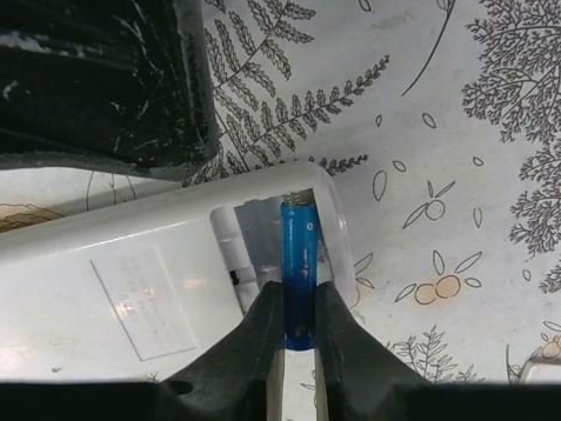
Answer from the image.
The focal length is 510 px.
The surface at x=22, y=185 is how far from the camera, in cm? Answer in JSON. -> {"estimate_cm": 15}
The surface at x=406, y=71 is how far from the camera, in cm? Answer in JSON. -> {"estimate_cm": 14}
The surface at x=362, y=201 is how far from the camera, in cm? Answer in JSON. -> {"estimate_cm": 16}
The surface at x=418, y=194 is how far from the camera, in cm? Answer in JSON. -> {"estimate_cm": 16}
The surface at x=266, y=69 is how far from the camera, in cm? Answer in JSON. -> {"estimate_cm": 14}
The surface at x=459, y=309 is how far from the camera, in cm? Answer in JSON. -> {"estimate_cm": 18}
